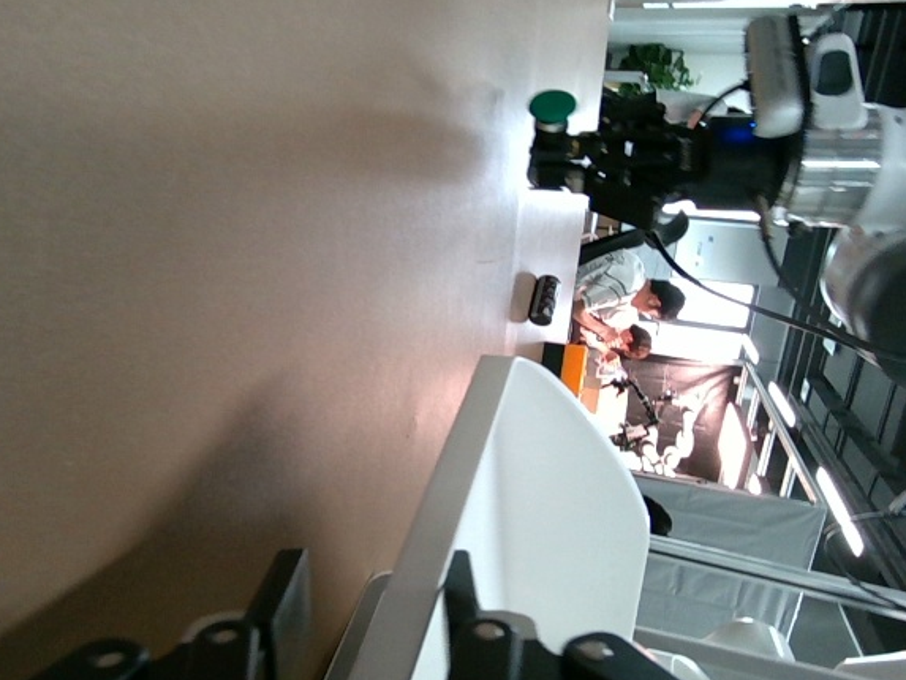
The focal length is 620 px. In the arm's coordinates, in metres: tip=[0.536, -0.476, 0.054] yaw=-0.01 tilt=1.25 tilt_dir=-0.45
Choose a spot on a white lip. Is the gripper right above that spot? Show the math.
White lip: pixel (424, 582)
Spot straight below the gripper: (192, 529)
Gap right in the picture ≈ -0.010 m, ignoring height (the point only appears right of the landing spot because of the viewpoint)
Gap up in the picture ≈ 0.018 m, ignoring height (the point only appears below the landing spot because of the viewpoint)
Picture right, in the arm's axes = (cos(yaw), sin(yaw)) = (cos(-0.01), sin(-0.01)) = (1.000, -0.010)
Picture up, in the arm's axes = (-sin(yaw), cos(yaw)) = (0.010, 1.000)
Move = gap right × picture right + gap up × picture up = -0.010 × (1.000, -0.010) + 0.018 × (0.010, 1.000) = (-0.010, 0.018) m
Target = tip + move = (0.536, -0.476) + (-0.010, 0.018) = (0.526, -0.458) m
Length of the move = √((-0.010)² + 0.018²) = 0.021 m
Lined up (within 0.02 m)? 0.021 ≥ 0.02, so no
